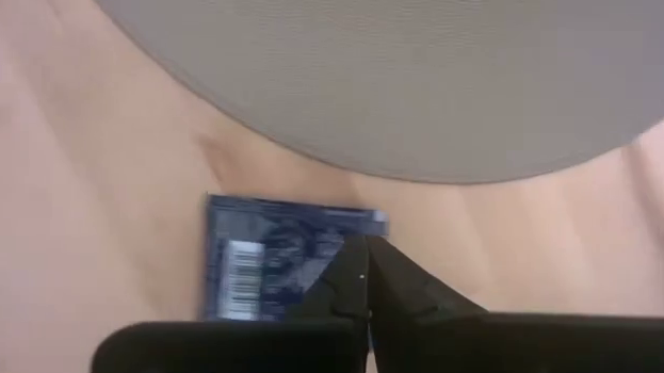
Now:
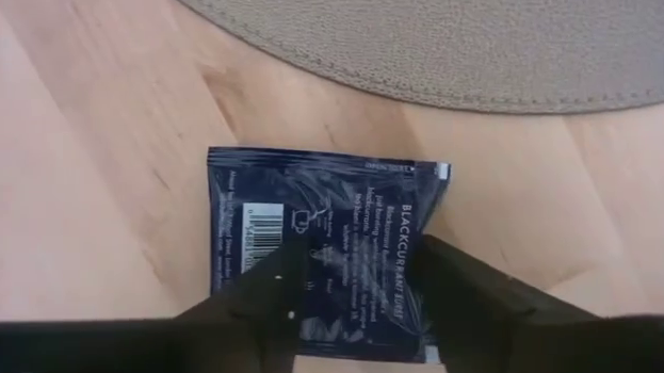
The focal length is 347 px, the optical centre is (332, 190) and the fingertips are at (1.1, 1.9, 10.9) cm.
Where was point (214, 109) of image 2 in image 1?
[208, 164]
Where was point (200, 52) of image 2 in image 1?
[200, 124]
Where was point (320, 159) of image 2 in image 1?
[292, 206]
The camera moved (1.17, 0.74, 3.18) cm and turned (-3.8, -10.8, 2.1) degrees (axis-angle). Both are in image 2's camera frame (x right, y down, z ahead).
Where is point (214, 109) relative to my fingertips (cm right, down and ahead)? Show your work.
Same point in image 1: (208, 164)
Lens distortion: small
With the camera's turn undone = (208, 164) rotated by (3.8, 10.8, -2.1) degrees = (276, 146)
Parallax in x = 276 - 214 = 62 px
Pixels from centre = 276 - 332 = -56 px
Depth = (focal length * move right - pixels from centre * move ahead) / parallax = (347 * 1.17 - (-56) * 3.18) / 62 = (405.99 - (-178.08)) / 62 = 584.07 / 62 = 9.4 cm
Right of the camera = (x - centre x) * depth / focal length = (214 - 332) * 9.4 / 347 = -3.2 cm
Down from the camera = (y - centre y) * depth / focal length = (109 - 190) * 9.4 / 347 = -2.2 cm
Offset = (right, down, depth) - fingertips = (-3.2, -2.2, 9.4) - (1.1, 1.9, 10.9) = (-4.3, -4.1, -1.5) cm
Between the fingers? no
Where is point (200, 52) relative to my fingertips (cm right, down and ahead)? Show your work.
Same point in image 1: (200, 124)
Lens distortion: small
With the camera's turn undone = (200, 124) rotated by (3.8, 10.8, -2.1) degrees = (267, 107)
Parallax in x = 267 - 200 = 67 px
Pixels from centre = 267 - 332 = -65 px
Depth = (focal length * move right - pixels from centre * move ahead) / parallax = (347 * 1.17 - (-65) * 3.18) / 67 = (405.99 - (-206.7)) / 67 = 612.69 / 67 = 9.1 cm
Right of the camera = (x - centre x) * depth / focal length = (200 - 332) * 9.1 / 347 = -3.5 cm
Down from the camera = (y - centre y) * depth / focal length = (52 - 190) * 9.1 / 347 = -3.6 cm
Offset = (right, down, depth) - fingertips = (-3.5, -3.6, 9.1) - (1.1, 1.9, 10.9) = (-4.6, -5.5, -1.8) cm
Between the fingers? no
